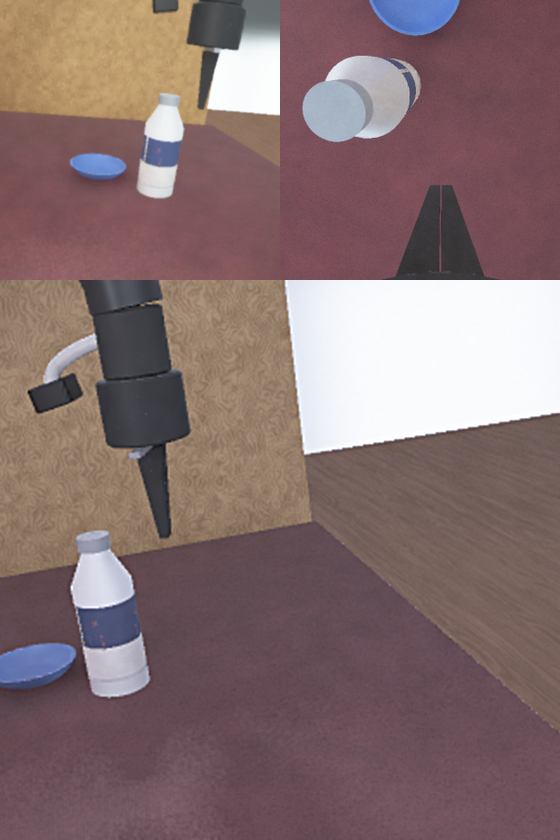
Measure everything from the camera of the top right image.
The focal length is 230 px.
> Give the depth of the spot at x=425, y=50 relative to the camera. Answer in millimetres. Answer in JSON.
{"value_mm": 243}
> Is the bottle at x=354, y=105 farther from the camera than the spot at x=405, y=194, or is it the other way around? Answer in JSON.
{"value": "spot at x=405, y=194"}
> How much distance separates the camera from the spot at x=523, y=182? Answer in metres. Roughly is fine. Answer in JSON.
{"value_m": 0.28}
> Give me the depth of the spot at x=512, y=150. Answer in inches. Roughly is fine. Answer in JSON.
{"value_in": 11}
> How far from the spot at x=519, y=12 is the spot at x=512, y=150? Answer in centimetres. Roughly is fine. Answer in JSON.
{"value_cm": 15}
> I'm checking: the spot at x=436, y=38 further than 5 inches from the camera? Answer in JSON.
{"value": true}
